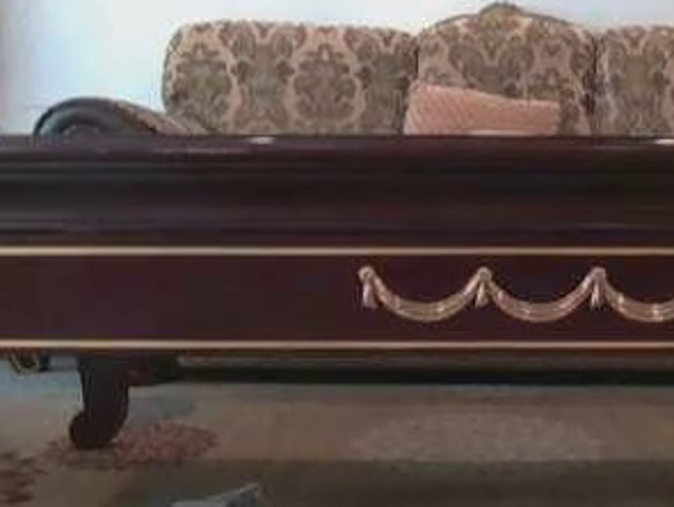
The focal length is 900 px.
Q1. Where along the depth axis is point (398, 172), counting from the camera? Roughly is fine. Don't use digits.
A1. eighty-four centimetres

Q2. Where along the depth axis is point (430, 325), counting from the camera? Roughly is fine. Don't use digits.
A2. eighty-seven centimetres

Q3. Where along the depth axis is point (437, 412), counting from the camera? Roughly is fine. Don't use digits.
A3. one hundred eighty-four centimetres

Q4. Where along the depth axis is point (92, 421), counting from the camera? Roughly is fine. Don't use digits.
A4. one hundred sixty-five centimetres

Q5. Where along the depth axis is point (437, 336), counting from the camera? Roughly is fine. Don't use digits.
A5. eighty-seven centimetres

